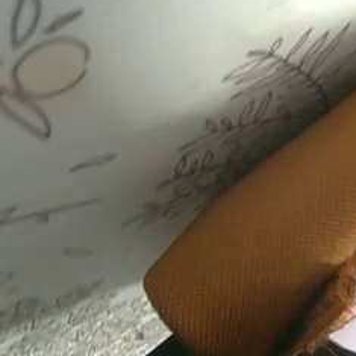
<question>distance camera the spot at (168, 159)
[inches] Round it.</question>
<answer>3 in or so.</answer>
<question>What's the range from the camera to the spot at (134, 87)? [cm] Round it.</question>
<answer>The depth is 7 cm.</answer>
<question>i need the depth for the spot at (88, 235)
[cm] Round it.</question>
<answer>Depth: 9 cm.</answer>
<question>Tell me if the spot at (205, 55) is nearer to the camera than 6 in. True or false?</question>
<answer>true</answer>
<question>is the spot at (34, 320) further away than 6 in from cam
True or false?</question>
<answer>false</answer>
